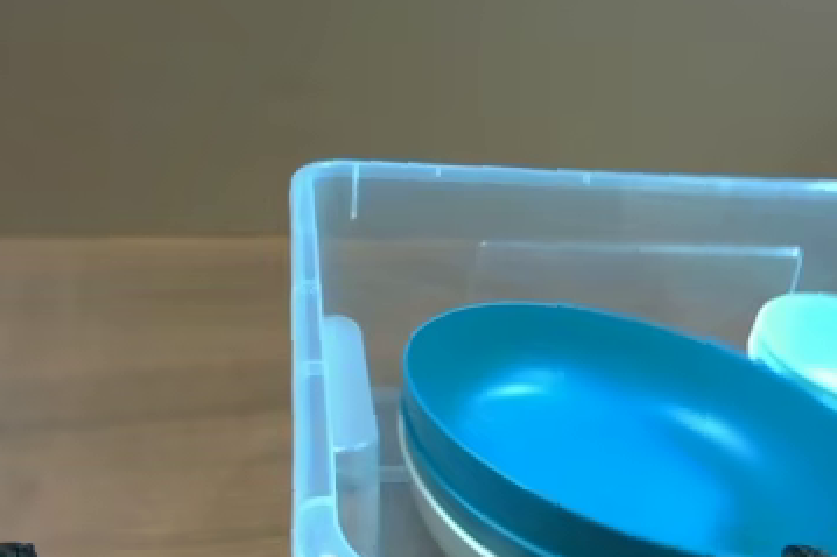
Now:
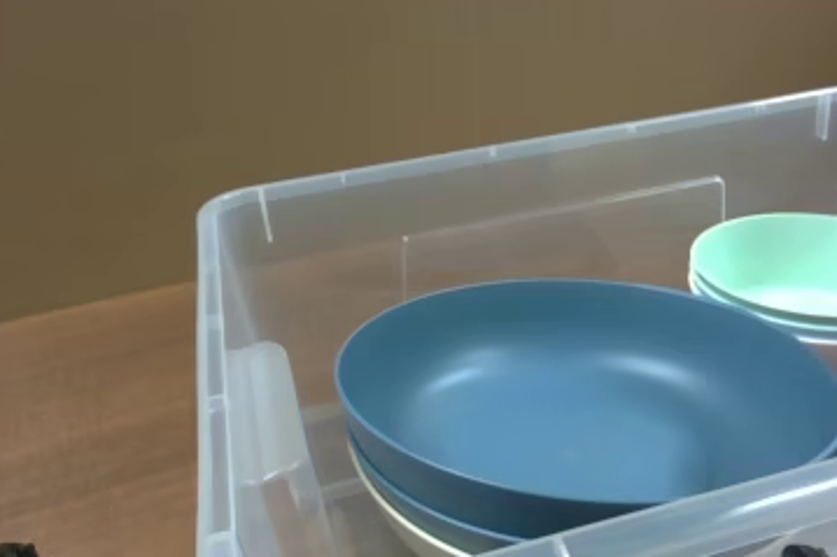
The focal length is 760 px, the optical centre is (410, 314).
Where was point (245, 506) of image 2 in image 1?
[339, 475]
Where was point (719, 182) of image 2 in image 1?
[796, 257]
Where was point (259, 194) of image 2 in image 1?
[354, 170]
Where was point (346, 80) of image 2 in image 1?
[441, 76]
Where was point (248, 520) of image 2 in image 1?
[341, 489]
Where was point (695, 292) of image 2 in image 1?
[754, 358]
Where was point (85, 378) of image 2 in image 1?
[131, 311]
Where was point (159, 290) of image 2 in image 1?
[214, 240]
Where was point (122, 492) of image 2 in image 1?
[155, 431]
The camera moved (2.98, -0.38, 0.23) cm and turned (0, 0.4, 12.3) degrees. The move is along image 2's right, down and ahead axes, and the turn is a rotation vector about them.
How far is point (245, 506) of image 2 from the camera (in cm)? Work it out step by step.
In image 1: (339, 475)
Lens distortion: small
Corrected for the turn = (339, 475) rotated by (0, -0.4, -12.3) degrees = (370, 487)
Parallax in x = 370 - 245 = 125 px
Pixels from centre = 370 - 410 = -40 px
Depth = (focal length × move right - pixels from centre × move ahead) / parallax = (760 × 2.98 - (-40) × 0.23) / 125 = (2264.8 - (-9.2)) / 125 = 2274 / 125 = 18.2 cm
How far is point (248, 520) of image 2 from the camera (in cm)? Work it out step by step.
In image 1: (341, 489)
Lens distortion: small
Corrected for the turn = (341, 489) rotated by (0, -0.4, -12.3) degrees = (375, 500)
Parallax in x = 375 - 248 = 127 px
Pixels from centre = 375 - 410 = -35 px
Depth = (focal length × move right - pixels from centre × move ahead) / parallax = (760 × 2.98 - (-35) × 0.23) / 127 = (2264.8 - (-8.05)) / 127 = 2272.85 / 127 = 17.9 cm
